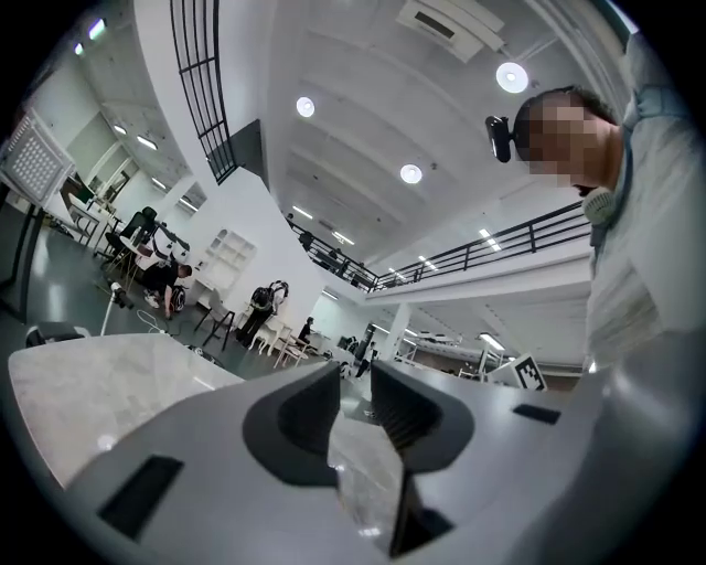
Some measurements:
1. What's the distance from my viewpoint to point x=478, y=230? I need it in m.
4.63 m, roughly.
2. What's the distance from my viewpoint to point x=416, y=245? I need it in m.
6.63 m, roughly.
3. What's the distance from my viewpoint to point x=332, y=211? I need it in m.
7.65 m, roughly.
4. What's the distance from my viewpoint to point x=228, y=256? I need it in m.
3.26 m, roughly.
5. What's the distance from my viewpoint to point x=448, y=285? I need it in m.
2.84 m, roughly.
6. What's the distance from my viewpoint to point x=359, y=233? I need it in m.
8.25 m, roughly.
